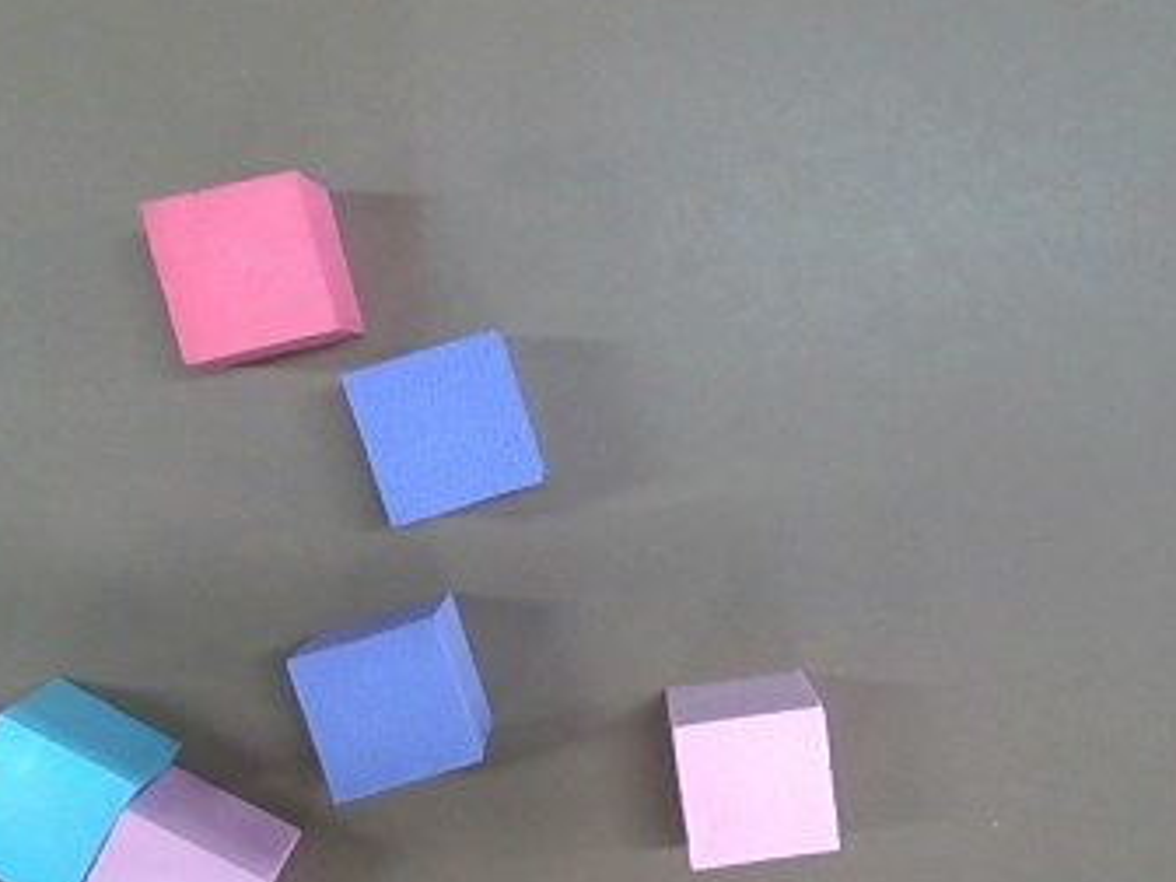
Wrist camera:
open gripper how much for the pink cube at 250,257? Report lengths in cm. Format: JSON Answer: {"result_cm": 6.5}
Please determine how far apart the pink cube at 250,257 and the light blue block at 64,757 are. Report lengths in cm. Format: JSON Answer: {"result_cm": 20.6}
